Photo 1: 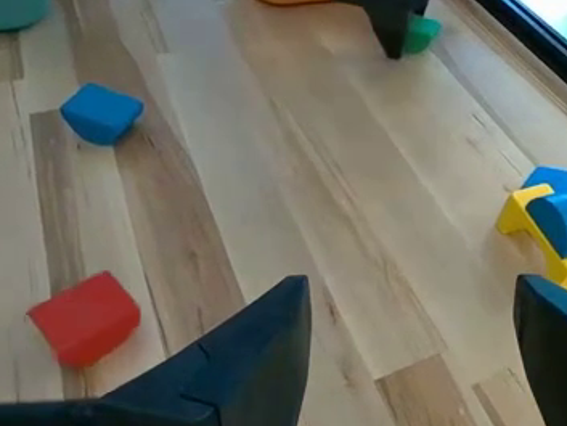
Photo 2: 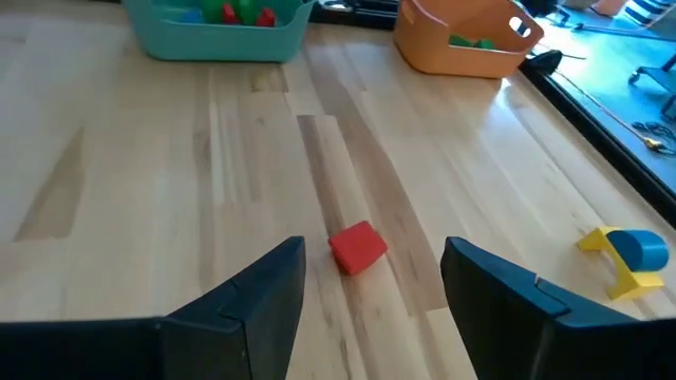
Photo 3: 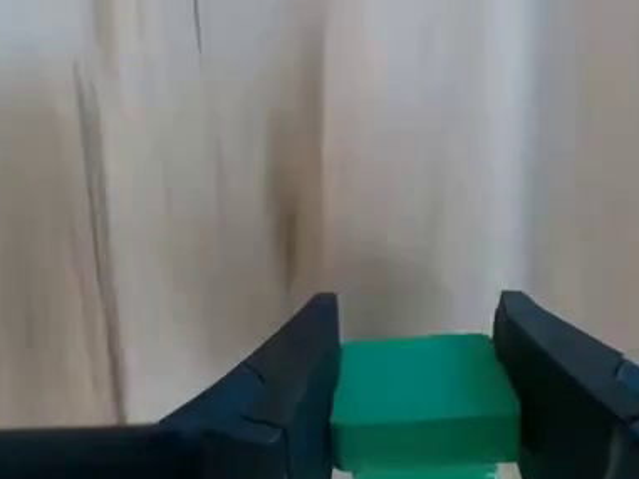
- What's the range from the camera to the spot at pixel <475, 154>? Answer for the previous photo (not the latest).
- about 39.9 centimetres
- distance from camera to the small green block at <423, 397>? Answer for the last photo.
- about 8.7 centimetres
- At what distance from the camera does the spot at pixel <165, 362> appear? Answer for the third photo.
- about 13.1 centimetres
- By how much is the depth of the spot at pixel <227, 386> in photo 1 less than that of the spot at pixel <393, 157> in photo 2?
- 29.7 centimetres
